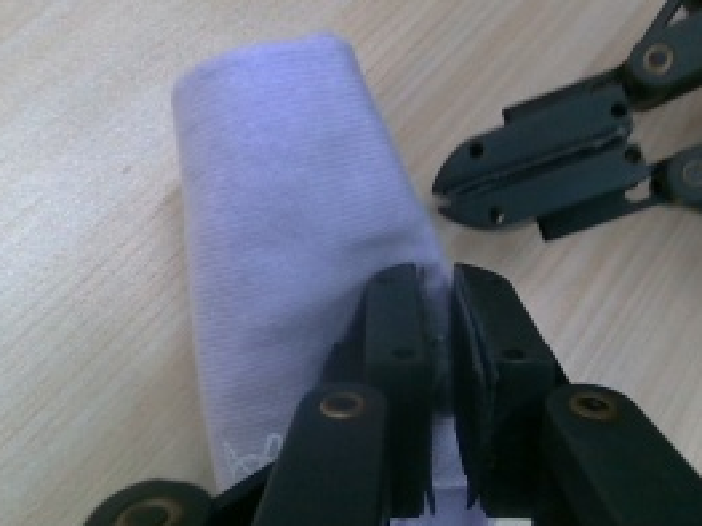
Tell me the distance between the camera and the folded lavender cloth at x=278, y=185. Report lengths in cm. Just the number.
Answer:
7.5
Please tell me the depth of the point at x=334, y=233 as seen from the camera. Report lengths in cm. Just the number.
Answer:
7.9
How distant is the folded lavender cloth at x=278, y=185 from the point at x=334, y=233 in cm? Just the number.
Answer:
1.0
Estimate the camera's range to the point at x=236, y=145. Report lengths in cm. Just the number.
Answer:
7.3
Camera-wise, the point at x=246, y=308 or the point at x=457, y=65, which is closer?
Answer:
point at x=246, y=308
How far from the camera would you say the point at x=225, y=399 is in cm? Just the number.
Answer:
8.0
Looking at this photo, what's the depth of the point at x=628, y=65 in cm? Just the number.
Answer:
10.6
